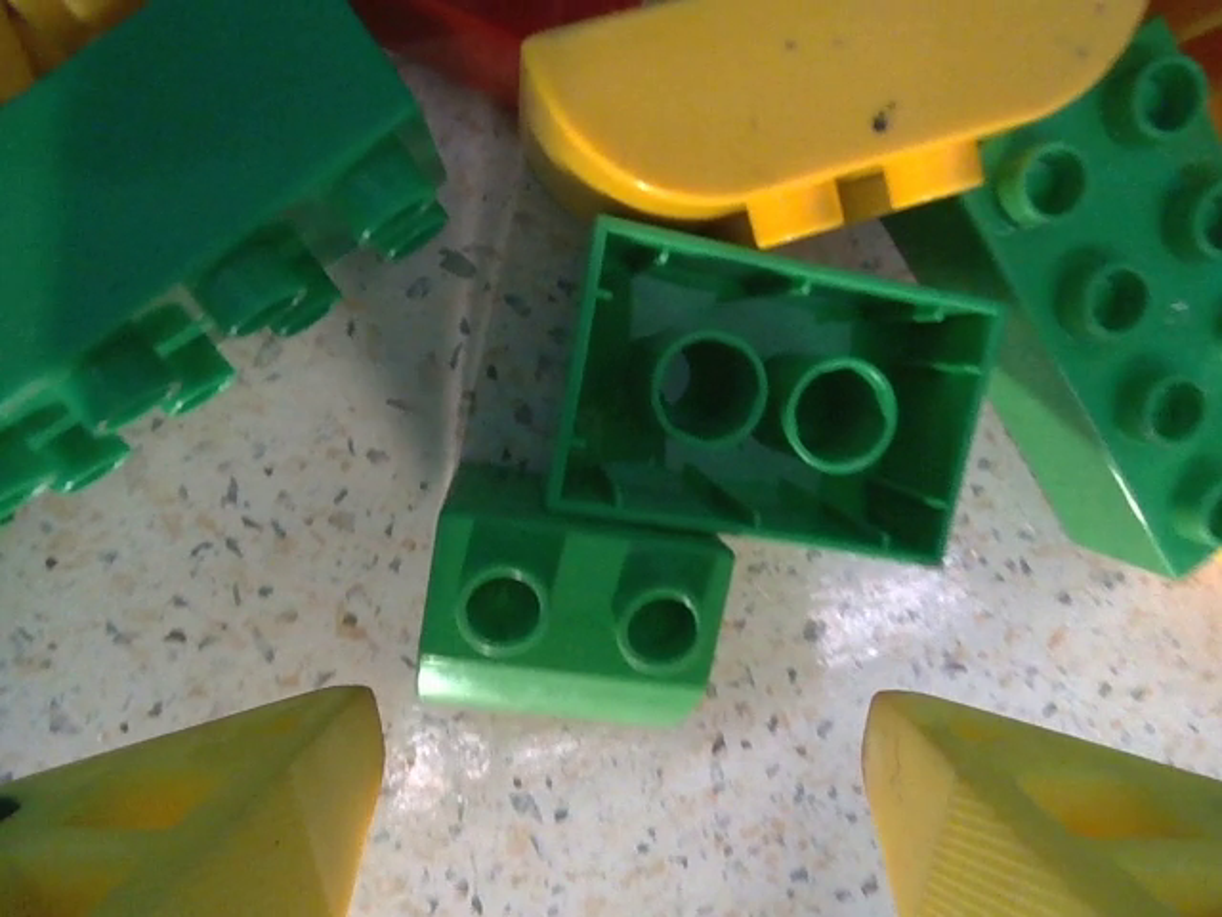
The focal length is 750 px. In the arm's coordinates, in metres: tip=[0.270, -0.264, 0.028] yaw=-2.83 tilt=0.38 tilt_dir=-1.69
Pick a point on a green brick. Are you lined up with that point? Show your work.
Green brick: pixel (558, 616)
Going straight down, the gripper lands at: (603, 675)
Error right in the image ≈ -0.009 m
Error up in the image ≈ 0.021 m
Image right, in the arm's axes = (cos(yaw), sin(yaw)) = (cos(-2.83), sin(-2.83)) = (-0.952, -0.307)
Image up, in the arm's axes = (-sin(yaw), cos(yaw)) = (0.307, -0.952)
Move = error right × image right + error up × image up = -0.009 × (-0.952, -0.307) + 0.021 × (0.307, -0.952) = (0.015, -0.017) m
New position = tip + move = (0.270, -0.264) + (0.015, -0.017) = (0.285, -0.281) m
Distance to move = √(0.015² + (-0.017)²) = 0.023 m
Lined up (within 0.02 m)? 0.023 ≥ 0.02, so no
